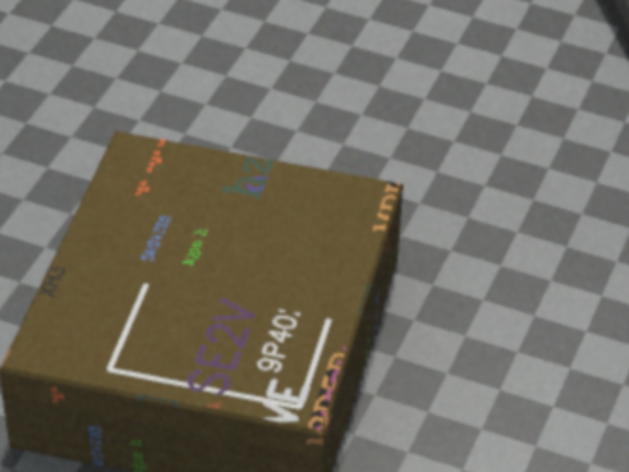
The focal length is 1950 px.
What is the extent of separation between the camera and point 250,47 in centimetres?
56.1

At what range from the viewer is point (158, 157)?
48.5 centimetres

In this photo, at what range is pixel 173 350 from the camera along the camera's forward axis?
43.8 centimetres

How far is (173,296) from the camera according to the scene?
450 millimetres

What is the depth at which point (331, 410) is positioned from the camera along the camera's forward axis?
0.427 m
